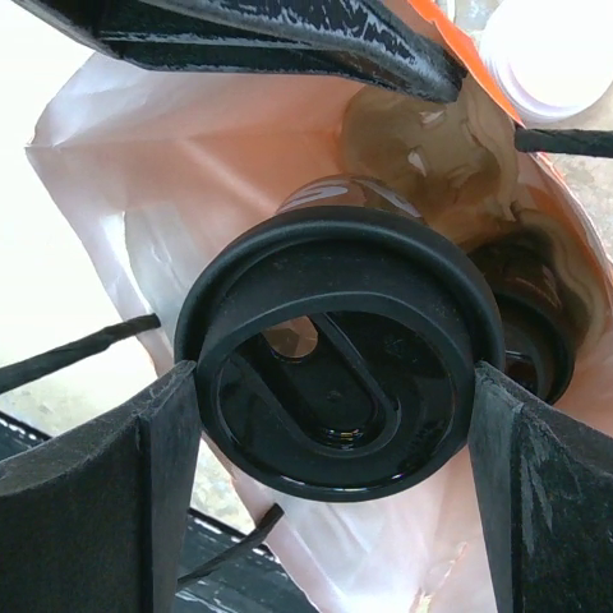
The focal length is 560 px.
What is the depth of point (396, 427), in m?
0.145
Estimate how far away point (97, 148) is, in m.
0.156
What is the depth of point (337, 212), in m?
0.133
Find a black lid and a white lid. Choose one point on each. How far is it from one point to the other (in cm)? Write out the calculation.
Black lid: at (336, 415), depth ≈ 15.2 cm
White lid: at (554, 38), depth ≈ 35.5 cm
Offset across the image ≈ 24.9 cm
Depth offset = 35.5 - 15.2 = 20.3 cm
Total distance = sqrt(offset across the image^2 + depth offset^2) = sqrt(24.9^2 + 20.3^2) = 32.1 cm
